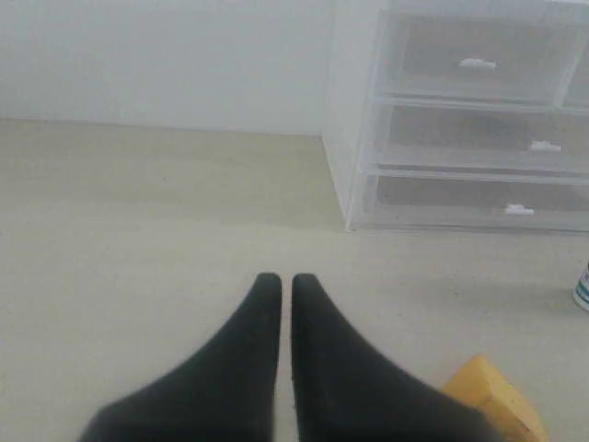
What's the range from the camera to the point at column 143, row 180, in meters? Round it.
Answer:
~0.55 m
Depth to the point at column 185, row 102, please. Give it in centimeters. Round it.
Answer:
~65 cm
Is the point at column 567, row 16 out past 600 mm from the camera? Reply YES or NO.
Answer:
NO
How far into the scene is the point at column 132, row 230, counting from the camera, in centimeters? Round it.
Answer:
~46 cm
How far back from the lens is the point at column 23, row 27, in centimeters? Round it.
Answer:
~59 cm
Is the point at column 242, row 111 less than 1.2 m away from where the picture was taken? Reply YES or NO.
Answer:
YES
